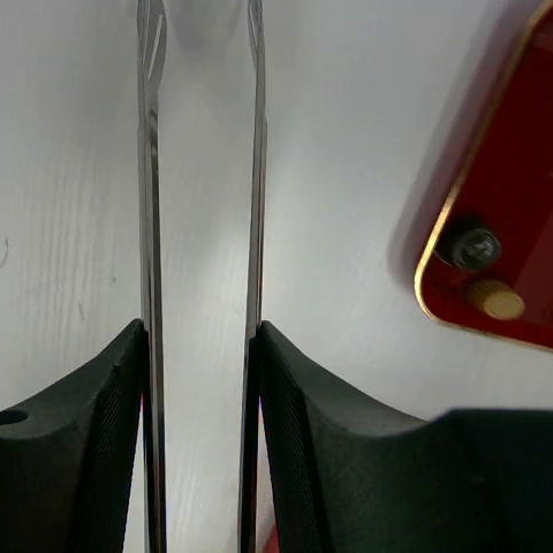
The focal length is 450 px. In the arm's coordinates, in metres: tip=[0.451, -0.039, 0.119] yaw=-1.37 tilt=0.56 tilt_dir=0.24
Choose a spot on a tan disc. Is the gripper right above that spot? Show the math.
Tan disc: at (492, 296)
Going straight down, the gripper lands at: (207, 250)
Error right in the image ~ 0.153 m
Error up in the image ~ -0.020 m
Image right, in the arm's axes = (cos(yaw), sin(yaw)) = (cos(-1.37), sin(-1.37)) = (0.199, -0.980)
Image up, in the arm's axes = (-sin(yaw), cos(yaw)) = (0.980, 0.199)
Move = error right * image right + error up * image up = 0.153 * (0.199, -0.980) + (-0.020) * (0.980, 0.199) = (0.011, -0.154) m
New position = tip + move = (0.451, -0.039) + (0.011, -0.154) = (0.462, -0.193) m
Length of the move = sqrt(0.011**2 + (-0.154)**2) = 0.154 m
Lined up (within 0.02 m)? 0.154 >= 0.02, so no
